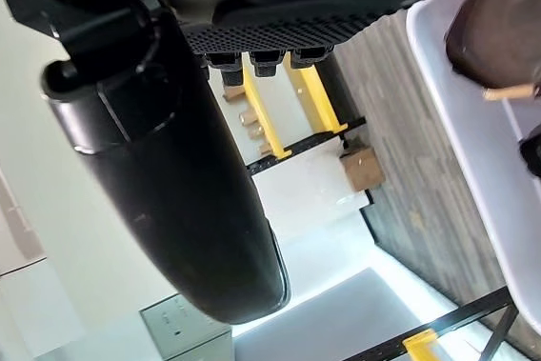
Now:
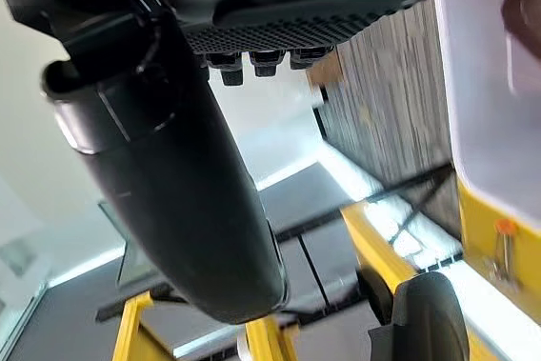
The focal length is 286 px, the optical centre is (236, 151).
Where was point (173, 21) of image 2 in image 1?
on the gripper
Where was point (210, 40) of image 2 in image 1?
on the gripper
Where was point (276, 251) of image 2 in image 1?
on the gripper
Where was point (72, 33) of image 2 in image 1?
on the gripper
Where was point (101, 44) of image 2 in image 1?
on the gripper
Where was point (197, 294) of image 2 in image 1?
on the gripper
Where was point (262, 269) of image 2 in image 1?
on the gripper
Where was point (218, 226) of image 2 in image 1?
on the gripper
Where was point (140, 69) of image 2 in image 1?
on the gripper
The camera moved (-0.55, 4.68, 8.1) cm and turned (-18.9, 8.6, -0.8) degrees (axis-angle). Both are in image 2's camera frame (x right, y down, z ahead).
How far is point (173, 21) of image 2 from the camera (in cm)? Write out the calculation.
In image 1: it moves with the camera, so can't triangulate
Estimated depth ≈ 6.0 cm
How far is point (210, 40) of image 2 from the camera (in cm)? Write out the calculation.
In image 1: it moves with the camera, so can't triangulate
Estimated depth ≈ 8.7 cm
